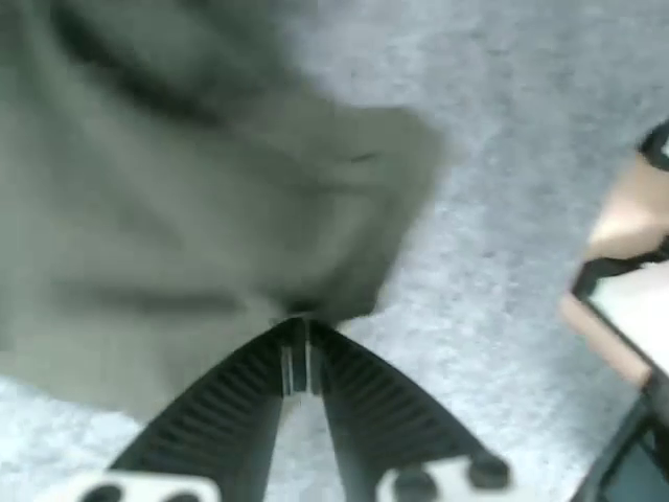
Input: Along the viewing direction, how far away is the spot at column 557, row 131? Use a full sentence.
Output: The estimated depth of the spot at column 557, row 131 from the camera is 14.6 centimetres.
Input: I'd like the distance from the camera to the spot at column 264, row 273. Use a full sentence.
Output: The picture puts the spot at column 264, row 273 at a depth of 15.3 centimetres.
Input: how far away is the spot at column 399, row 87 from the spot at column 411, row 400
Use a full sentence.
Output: The spot at column 411, row 400 and the spot at column 399, row 87 are 9.0 centimetres apart.
